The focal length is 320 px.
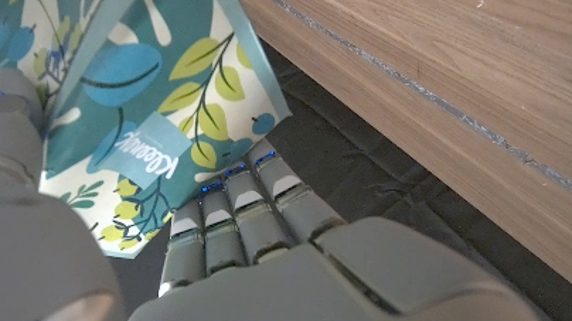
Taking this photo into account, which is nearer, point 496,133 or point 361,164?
point 496,133

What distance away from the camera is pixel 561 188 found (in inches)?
15.25

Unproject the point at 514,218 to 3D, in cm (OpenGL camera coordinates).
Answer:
(31.6, -8.1, -53.6)

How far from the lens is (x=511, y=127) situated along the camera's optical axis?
370 millimetres

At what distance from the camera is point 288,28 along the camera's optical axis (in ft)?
2.205

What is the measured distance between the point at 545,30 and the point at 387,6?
5.66 inches

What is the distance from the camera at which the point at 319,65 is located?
2.282 ft

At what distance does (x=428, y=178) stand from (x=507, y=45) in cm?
40.2

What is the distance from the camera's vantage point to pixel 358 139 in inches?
29.07

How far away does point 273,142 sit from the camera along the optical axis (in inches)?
31.85

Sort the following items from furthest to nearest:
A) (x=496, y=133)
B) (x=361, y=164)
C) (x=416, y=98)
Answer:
1. (x=361, y=164)
2. (x=416, y=98)
3. (x=496, y=133)

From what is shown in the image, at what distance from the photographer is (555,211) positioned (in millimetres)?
430

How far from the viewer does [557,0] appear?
0.239 metres

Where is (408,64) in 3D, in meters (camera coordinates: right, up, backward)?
(0.135, 0.100, -0.425)

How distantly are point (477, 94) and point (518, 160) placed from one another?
93 mm

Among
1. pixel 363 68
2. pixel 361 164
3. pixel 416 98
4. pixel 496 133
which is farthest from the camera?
pixel 361 164

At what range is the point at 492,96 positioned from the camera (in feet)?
1.164

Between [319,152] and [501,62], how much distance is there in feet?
1.513

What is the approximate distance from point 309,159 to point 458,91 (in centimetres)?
39.6

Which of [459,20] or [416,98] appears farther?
[416,98]

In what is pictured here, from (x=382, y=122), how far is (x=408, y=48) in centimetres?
26.9

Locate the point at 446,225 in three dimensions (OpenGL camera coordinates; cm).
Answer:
(27.3, -11.0, -63.2)

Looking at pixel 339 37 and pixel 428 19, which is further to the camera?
pixel 339 37
